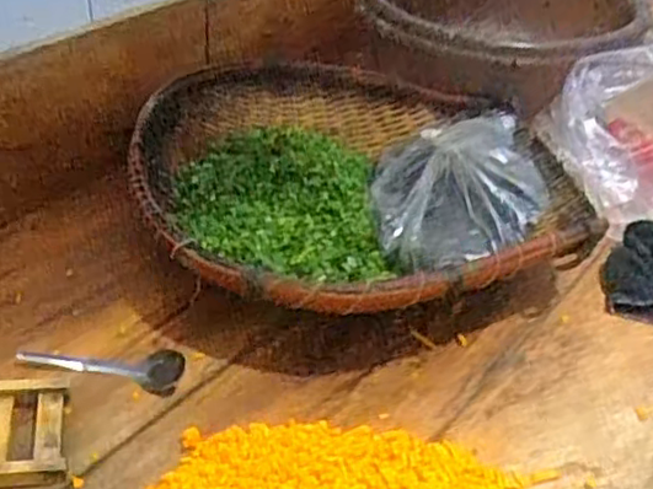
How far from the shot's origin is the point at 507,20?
1276mm

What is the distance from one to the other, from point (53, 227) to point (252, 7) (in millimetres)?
448

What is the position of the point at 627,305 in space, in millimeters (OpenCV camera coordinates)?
(304, 66, 858)

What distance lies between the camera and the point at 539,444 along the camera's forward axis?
68.0cm

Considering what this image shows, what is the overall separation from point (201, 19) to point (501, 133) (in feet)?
1.453

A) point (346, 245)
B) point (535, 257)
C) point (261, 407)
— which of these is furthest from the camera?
point (346, 245)

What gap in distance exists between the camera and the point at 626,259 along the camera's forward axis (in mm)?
923

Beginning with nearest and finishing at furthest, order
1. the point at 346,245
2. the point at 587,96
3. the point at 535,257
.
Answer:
the point at 535,257
the point at 346,245
the point at 587,96

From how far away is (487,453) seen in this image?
663 mm

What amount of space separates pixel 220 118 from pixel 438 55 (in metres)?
0.293

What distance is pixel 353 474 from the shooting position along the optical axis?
0.587 metres

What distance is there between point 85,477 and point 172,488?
0.260ft

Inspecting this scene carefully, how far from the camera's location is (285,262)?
826 millimetres

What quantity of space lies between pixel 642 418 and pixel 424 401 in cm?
18.4

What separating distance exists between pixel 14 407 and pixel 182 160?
0.399 metres

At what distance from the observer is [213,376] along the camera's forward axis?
734 millimetres

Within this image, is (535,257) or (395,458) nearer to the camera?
(395,458)

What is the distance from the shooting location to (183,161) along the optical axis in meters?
0.955

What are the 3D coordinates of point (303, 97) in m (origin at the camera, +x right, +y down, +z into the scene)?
(-0.037, -0.200, 1.119)

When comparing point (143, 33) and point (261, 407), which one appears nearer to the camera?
point (261, 407)

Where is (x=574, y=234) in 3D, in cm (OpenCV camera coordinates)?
(23.7, -0.7, 81.2)

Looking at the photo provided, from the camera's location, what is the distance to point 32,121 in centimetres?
85.3

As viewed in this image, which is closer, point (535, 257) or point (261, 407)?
point (261, 407)
